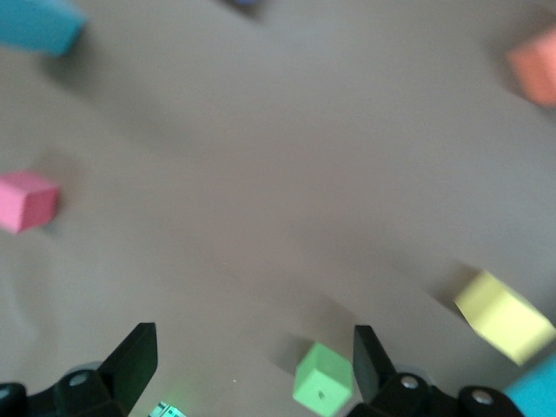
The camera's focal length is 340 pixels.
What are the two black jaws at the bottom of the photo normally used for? Gripping and picking things up
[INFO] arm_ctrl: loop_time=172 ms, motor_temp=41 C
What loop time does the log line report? The log line reports a loop time of 172 ms.
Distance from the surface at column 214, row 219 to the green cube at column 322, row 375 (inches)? 10.1 in
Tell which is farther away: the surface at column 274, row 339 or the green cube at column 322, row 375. The surface at column 274, row 339
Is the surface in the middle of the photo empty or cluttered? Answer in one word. Empty
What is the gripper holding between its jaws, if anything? Nothing
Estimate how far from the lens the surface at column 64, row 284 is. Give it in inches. 21.6 in
